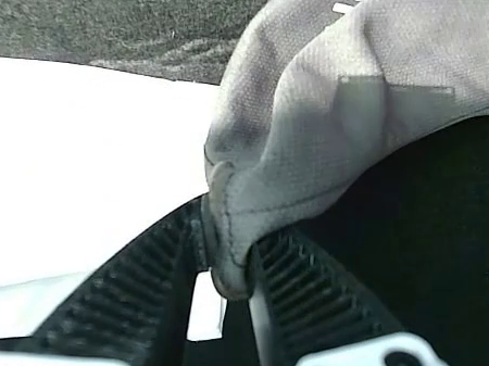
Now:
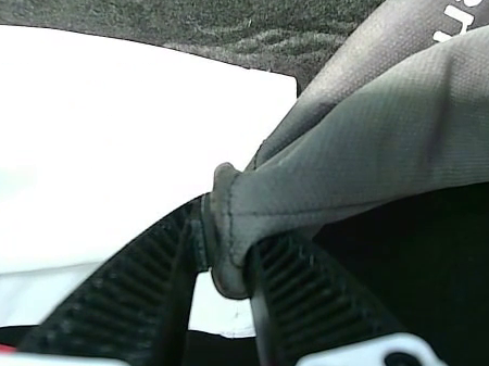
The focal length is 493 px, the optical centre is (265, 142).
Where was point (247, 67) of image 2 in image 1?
[174, 79]
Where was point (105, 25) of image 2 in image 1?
[30, 47]
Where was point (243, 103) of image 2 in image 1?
[177, 114]
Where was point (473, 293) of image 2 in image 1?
[431, 286]
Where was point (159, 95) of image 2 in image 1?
[91, 112]
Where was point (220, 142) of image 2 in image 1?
[158, 154]
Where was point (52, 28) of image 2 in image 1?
out of view
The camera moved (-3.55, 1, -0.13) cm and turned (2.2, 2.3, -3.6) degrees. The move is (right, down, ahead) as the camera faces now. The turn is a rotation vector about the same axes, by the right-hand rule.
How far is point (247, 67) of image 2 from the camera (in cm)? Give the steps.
In image 1: (174, 79)
Lens distortion: small
Without the rotation = (174, 79) rotated by (-2.2, -2.3, 3.6) degrees = (157, 91)
Parallax in x = 157 − 247 = -90 px
Pixels from centre = 157 − 265 = -108 px
Depth = (focal length × move right − pixels from centre × move ahead) / parallax = (493 × (-3.55) − (-108) × (-0.13)) / (-90) = (-1750.15 − 14.04) / (-90) = -1764.19 / (-90) = 19.6 cm
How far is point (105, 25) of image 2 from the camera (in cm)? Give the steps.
In image 1: (30, 47)
Lens distortion: small
Without the rotation = (30, 47) rotated by (-2.2, -2.3, 3.6) degrees = (13, 49)
Parallax in x = 13 − 105 = -92 px
Pixels from centre = 13 − 265 = -252 px
Depth = (focal length × move right − pixels from centre × move ahead) / parallax = (493 × (-3.55) − (-252) × (-0.13)) / (-92) = (-1750.15 − 32.76) / (-92) = -1782.91 / (-92) = 19.4 cm
